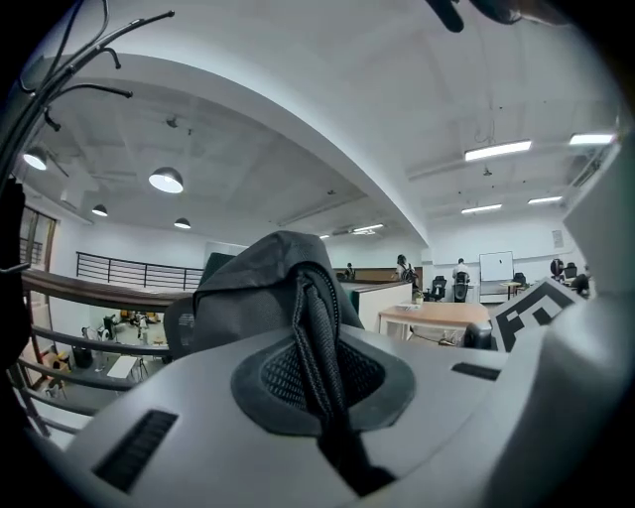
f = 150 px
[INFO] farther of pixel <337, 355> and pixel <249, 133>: pixel <249, 133>
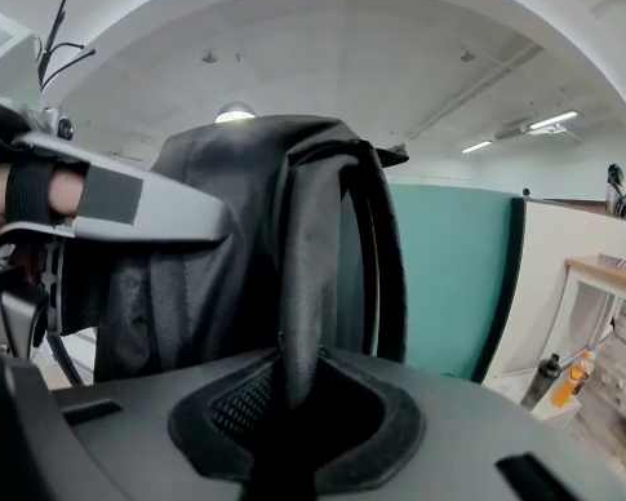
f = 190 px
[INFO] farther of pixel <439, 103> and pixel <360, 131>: pixel <360, 131>
